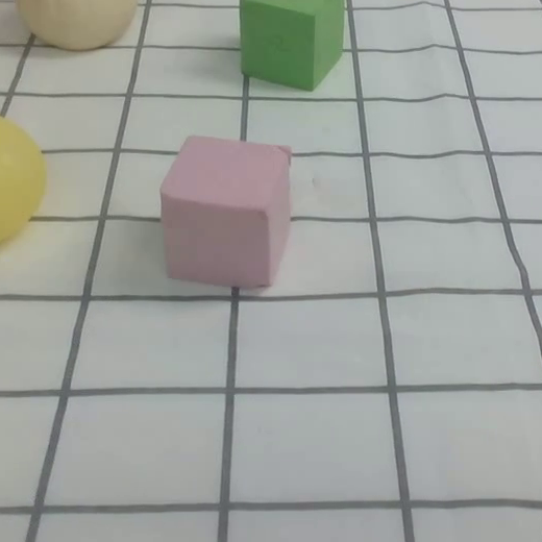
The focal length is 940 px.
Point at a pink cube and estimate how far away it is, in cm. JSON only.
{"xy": [225, 195], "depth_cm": 28.8}
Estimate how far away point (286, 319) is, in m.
0.297
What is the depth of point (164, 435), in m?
0.264
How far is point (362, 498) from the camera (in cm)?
24.9
